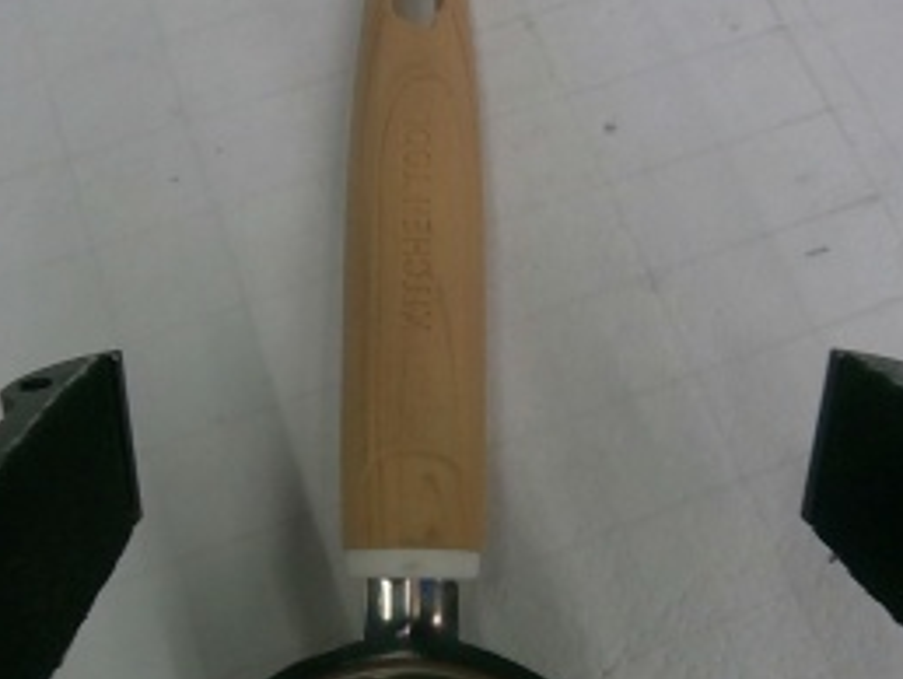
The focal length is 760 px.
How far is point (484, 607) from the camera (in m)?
0.124
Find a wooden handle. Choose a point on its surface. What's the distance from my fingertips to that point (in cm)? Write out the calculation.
Where the fingertips would meet: at (447, 397), depth ~ 11.2 cm
Wooden handle: at (418, 257), depth ~ 11.9 cm
Ahead = object depth - fingertip depth = 11.9 - 11.2 = 0.7 cm
Right of the fingertips ~ -0.4 cm
Down from the fingertips ~ -2.1 cm
Straight-line distance = sqrt(ahead**2 + right**2 + down**2) = sqrt(0.7**2 + (-0.4)**2 + (-2.1)**2) = 2.2 cm
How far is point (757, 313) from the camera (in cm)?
13.7
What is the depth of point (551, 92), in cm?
14.8
